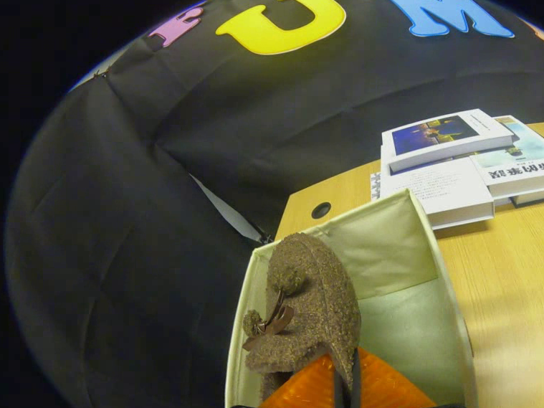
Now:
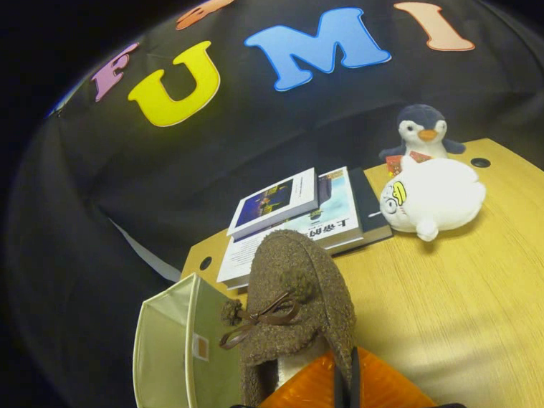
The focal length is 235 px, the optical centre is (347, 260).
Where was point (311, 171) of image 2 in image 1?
[478, 111]
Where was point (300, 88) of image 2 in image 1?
[437, 38]
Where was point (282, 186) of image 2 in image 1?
[447, 120]
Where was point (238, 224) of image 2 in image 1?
[398, 152]
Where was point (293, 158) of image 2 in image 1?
[430, 103]
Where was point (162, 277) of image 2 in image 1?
[240, 234]
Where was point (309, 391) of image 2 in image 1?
on the gripper
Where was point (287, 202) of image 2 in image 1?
[472, 133]
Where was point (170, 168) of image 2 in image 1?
[273, 99]
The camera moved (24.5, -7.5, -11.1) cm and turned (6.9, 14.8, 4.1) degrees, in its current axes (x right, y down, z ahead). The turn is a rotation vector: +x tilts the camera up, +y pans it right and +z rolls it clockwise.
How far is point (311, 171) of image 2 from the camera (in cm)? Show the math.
In image 1: (478, 111)
Lens distortion: too large to triangulate
Estimated depth ≈ 55.1 cm
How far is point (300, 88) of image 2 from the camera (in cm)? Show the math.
In image 1: (437, 38)
Lens distortion: too large to triangulate
Estimated depth ≈ 48.6 cm
